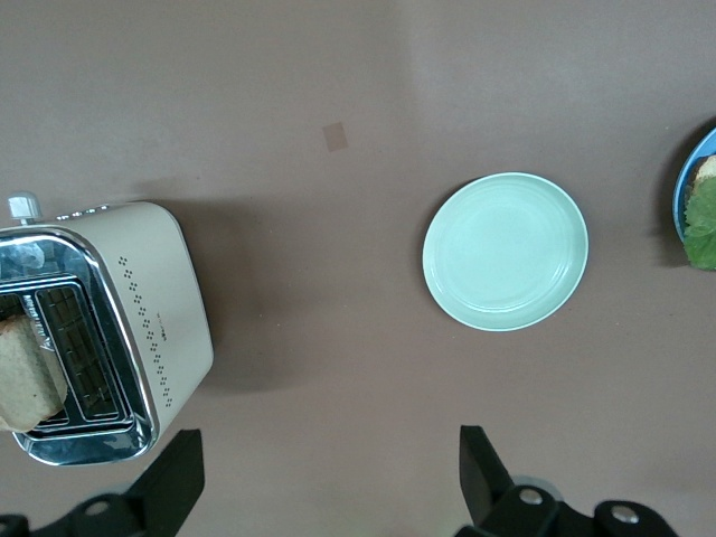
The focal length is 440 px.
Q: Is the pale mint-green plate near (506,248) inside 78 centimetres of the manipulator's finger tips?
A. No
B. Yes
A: B.
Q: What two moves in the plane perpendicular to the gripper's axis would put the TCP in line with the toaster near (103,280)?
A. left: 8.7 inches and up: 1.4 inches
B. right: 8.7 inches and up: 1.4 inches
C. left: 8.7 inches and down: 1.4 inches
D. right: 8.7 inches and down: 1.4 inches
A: A.
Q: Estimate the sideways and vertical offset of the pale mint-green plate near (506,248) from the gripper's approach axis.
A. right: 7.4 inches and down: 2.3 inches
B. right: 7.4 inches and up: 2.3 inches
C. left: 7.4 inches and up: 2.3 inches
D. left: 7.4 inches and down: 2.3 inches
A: B.
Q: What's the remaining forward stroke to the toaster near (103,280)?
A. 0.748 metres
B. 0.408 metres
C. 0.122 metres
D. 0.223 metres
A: D.
